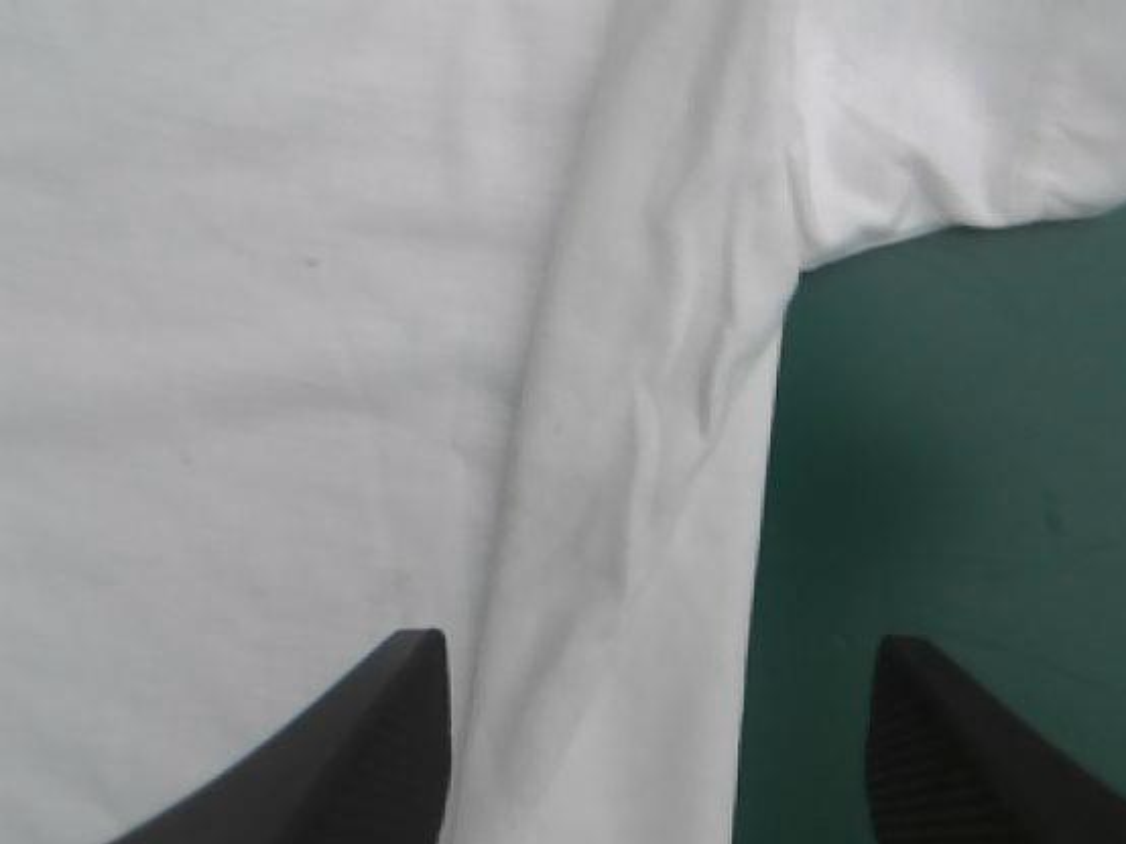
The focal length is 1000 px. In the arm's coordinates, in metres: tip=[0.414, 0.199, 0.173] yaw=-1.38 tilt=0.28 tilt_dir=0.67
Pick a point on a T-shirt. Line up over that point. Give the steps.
T-shirt: at (395, 295)
Going straight down, the gripper lands at: (705, 556)
Offset right in the picture ≈ -0.064 m
Offset up in the picture ≈ 0.051 m
Picture right, in the arm's axes = (cos(yaw), sin(yaw)) = (cos(-1.38), sin(-1.38)) = (0.190, -0.982)
Picture up, in the arm's axes = (-sin(yaw), cos(yaw)) = (0.982, 0.190)
Move = offset right · picture right + offset up · picture up = -0.064 · (0.190, -0.982) + 0.051 · (0.982, 0.190) = (0.038, 0.073) m
Target = tip + move = (0.414, 0.199) + (0.038, 0.073) = (0.452, 0.272) m
Length of the move = √(0.038² + 0.073²) = 0.082 m
Lined up to begin with (within 0.02 m)? 0.082 ≥ 0.02, so no
